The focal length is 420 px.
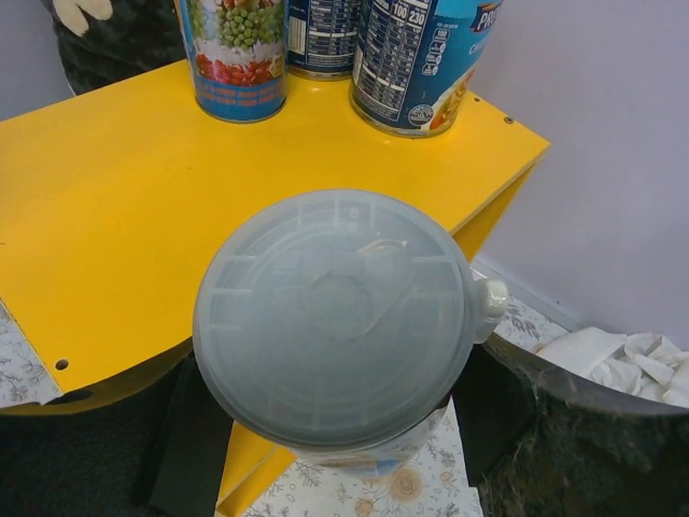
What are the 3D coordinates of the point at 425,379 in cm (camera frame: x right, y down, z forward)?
(1.6, 2.5, 8.9)

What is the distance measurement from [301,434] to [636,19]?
0.50m

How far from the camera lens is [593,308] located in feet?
2.09

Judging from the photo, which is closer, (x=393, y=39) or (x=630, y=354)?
(x=393, y=39)

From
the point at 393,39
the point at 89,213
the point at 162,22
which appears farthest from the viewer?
the point at 162,22

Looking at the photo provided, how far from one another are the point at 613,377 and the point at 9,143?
705 mm

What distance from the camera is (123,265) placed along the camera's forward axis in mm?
214

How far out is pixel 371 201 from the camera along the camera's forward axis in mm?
106

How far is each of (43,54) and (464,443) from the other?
2.585 ft

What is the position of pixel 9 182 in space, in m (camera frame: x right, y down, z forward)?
(-0.189, -0.045, 0.232)

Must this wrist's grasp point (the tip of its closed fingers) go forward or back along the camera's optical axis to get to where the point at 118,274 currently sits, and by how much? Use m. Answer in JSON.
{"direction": "forward", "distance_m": 0.061}

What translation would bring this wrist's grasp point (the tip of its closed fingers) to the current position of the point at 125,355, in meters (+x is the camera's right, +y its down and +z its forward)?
(-0.100, 0.023, 0.039)

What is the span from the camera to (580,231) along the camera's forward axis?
1.864ft

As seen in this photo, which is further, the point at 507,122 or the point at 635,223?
the point at 635,223

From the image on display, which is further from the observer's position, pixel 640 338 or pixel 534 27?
pixel 640 338

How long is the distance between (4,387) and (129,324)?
43.6 cm

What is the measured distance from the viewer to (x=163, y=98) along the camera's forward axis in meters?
0.29

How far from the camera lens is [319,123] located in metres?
0.30

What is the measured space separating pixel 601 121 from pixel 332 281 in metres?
0.50

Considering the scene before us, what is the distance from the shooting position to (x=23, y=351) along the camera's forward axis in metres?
0.51

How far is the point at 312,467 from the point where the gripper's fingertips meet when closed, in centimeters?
40.6

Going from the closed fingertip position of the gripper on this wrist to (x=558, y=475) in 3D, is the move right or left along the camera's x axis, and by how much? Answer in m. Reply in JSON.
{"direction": "right", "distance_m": 0.035}

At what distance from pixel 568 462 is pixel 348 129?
26.9cm

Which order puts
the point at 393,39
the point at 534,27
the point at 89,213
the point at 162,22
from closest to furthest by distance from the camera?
the point at 89,213 < the point at 393,39 < the point at 162,22 < the point at 534,27

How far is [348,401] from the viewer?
88 mm

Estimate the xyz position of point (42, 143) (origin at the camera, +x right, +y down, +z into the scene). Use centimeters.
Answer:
(-18.4, -7.2, 25.1)

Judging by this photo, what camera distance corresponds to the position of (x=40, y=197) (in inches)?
9.01
